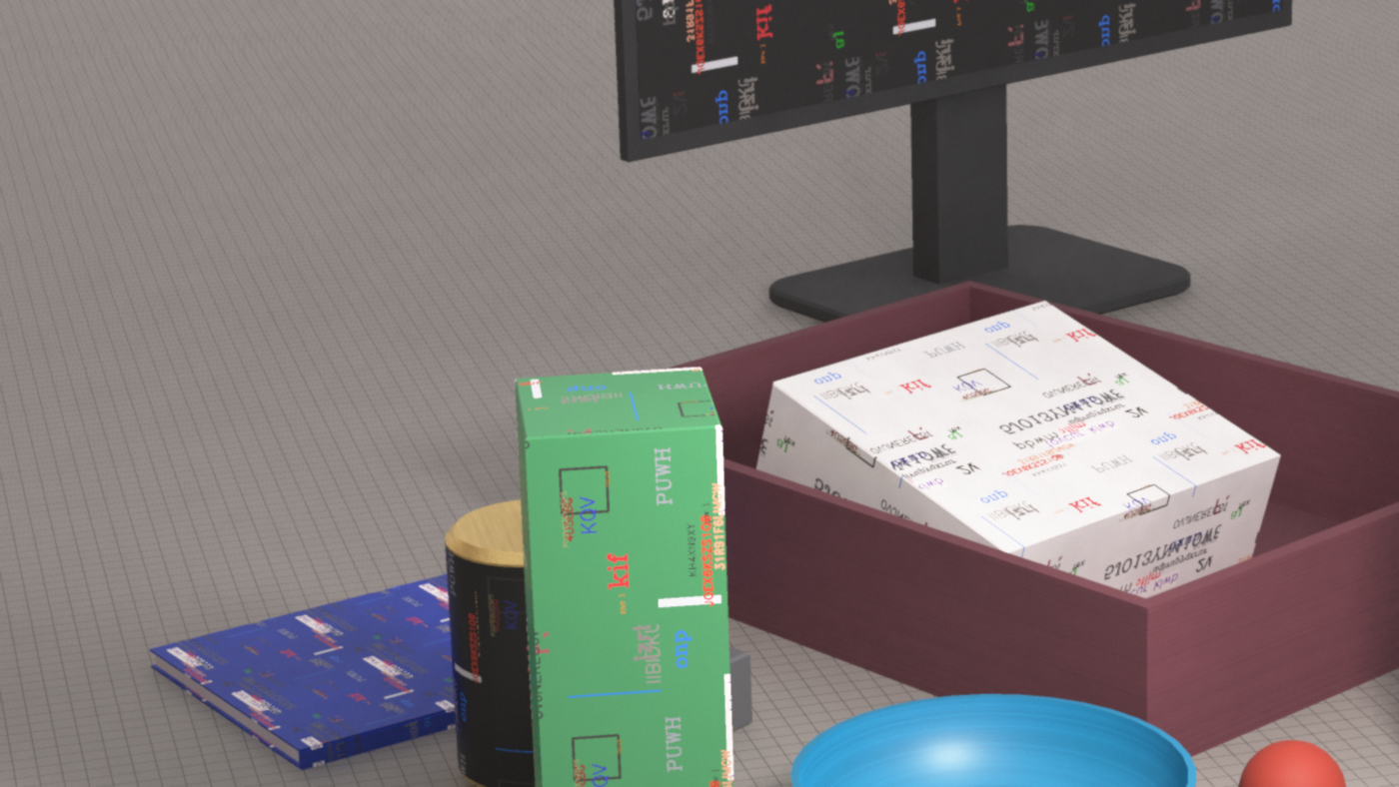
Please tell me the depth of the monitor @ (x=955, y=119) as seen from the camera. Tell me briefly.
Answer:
2.17 meters.
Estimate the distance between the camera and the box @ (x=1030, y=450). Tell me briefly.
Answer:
Roughly 1.67 meters.
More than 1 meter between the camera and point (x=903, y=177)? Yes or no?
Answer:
Yes.
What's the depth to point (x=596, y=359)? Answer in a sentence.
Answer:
It's roughly 2.10 meters from the lens.
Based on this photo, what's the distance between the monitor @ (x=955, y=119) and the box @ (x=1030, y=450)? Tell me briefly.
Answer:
Close to 0.54 meters.
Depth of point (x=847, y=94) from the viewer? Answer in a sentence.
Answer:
I'd say 2.10 meters.
